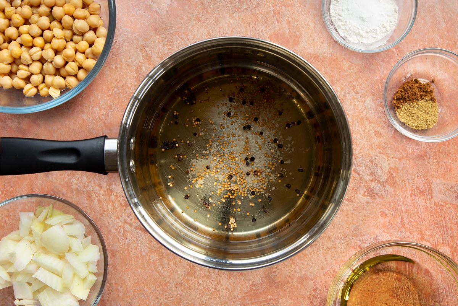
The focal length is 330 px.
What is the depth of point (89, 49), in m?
0.268
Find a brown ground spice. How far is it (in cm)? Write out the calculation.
Location: (413, 93)
Edge pixels: (393, 98), (433, 88)
Size in the image = √((433 − 393)² + (98 − 88)²) = 41 px
Actual size ≈ 3.5 cm
Distance = focal length × actual size / size in the image = 330 × 3.5 / 41 = 28.2 cm
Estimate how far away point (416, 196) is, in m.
0.280
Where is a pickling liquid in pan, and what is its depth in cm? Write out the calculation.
Location: (236, 154)
Edge pixels: (152, 178), (318, 131)
Size in the image = √((318 − 152)² + (178 − 131)²) = 173 px
Actual size ≈ 14.7 cm
Distance = focal length × actual size / size in the image = 330 × 14.7 / 173 = 28.0 cm
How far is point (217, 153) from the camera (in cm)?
27.7
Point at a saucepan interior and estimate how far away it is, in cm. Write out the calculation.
Location: (215, 127)
Edge pixels: (132, 99), (337, 207)
Size in the image = √((337 − 132)² + (207 − 99)²) = 232 px
Actual size ≈ 19.6 cm
Distance = focal length × actual size / size in the image = 330 × 19.6 / 232 = 27.9 cm
